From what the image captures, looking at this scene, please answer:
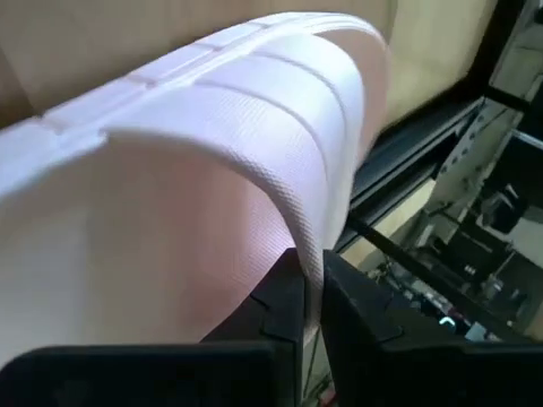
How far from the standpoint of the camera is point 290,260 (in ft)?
0.311

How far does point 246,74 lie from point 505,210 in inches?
145.48

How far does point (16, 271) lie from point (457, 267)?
12.149ft

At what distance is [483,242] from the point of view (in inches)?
127.36

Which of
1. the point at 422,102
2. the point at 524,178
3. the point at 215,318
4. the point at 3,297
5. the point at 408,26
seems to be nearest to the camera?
the point at 3,297

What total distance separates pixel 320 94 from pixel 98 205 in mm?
87

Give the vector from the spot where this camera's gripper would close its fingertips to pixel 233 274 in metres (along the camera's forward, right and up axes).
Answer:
(0.045, -0.030, -0.011)

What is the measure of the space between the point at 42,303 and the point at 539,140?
12.466 feet

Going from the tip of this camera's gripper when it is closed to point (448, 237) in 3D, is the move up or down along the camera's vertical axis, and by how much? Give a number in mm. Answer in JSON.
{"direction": "down", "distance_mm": 298}

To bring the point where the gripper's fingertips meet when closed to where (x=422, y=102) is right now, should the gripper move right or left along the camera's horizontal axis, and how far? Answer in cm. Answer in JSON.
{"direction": "right", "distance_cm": 10.6}

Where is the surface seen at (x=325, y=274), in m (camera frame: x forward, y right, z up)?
(0.090, 0.013, -0.017)

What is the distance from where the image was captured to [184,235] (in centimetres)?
15.4

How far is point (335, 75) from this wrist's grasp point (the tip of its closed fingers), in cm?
5.8

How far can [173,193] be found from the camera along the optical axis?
14.6 centimetres

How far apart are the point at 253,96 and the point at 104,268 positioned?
9.7 centimetres

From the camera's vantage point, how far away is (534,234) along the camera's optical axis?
315.5 cm

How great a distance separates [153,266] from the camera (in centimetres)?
15.6

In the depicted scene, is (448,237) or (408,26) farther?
(448,237)

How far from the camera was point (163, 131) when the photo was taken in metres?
0.081

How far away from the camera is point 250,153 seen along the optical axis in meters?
0.078

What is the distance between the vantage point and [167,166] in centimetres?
13.8

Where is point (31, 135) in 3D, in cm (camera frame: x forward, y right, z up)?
(9.3, -6.0, 1.7)

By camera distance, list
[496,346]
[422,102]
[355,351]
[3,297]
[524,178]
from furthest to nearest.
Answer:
1. [524,178]
2. [422,102]
3. [3,297]
4. [355,351]
5. [496,346]

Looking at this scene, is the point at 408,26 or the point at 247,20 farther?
the point at 408,26

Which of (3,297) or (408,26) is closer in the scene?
(3,297)

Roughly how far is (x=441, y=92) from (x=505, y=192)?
11.266 ft

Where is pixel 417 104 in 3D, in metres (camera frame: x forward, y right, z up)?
(0.284, 0.115, 0.078)
